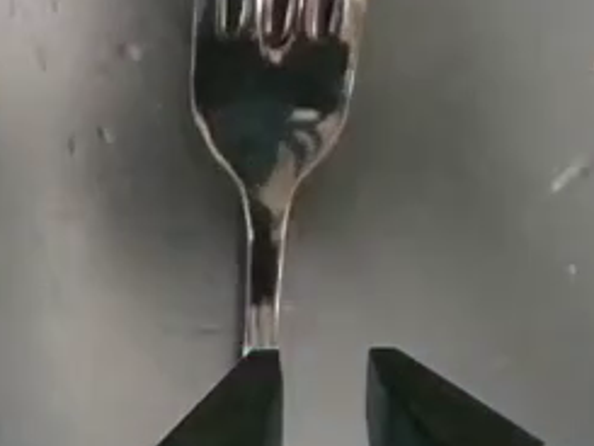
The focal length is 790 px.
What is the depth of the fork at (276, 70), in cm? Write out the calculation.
Real size ≈ 2.5 cm
Endpoints: (193, 60), (352, 80)
Size in the image = √((352 - 193)² + (80 - 60)²) = 160 px
Depth = focal length · real size / size in the image = 790 · 2.5 / 160 = 12.3 cm
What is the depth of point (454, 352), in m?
0.15
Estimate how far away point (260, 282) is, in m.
0.14
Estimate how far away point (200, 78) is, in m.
0.12
